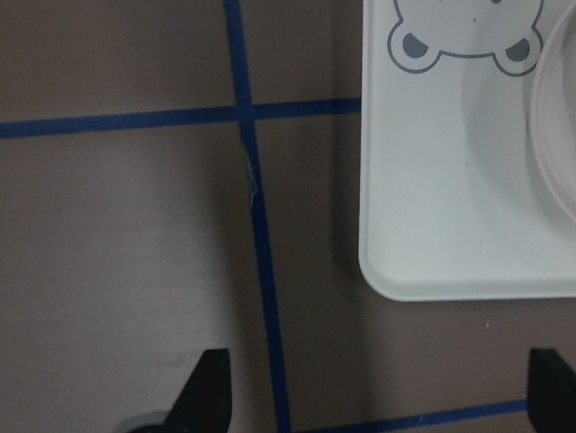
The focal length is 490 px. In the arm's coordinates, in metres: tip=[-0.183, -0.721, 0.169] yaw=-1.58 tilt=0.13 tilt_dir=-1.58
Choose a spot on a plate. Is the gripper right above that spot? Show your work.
Plate: at (562, 133)
Going straight down, the gripper lands at: (324, 242)
Offset right in the image ~ 0.167 m
Offset up in the image ~ 0.070 m
Image right, in the arm's axes = (cos(yaw), sin(yaw)) = (cos(-1.58), sin(-1.58)) = (-0.009, -1.000)
Image up, in the arm's axes = (-sin(yaw), cos(yaw)) = (1.000, -0.009)
Move = offset right * image right + offset up * image up = 0.167 * (-0.009, -1.000) + 0.070 * (1.000, -0.009) = (0.068, -0.168) m
Target = tip + move = (-0.183, -0.721) + (0.068, -0.168) = (-0.115, -0.889) m
Distance to move = sqrt(0.068**2 + (-0.168)**2) = 0.181 m
Lined up (within 0.02 m)? 0.181 >= 0.02, so no
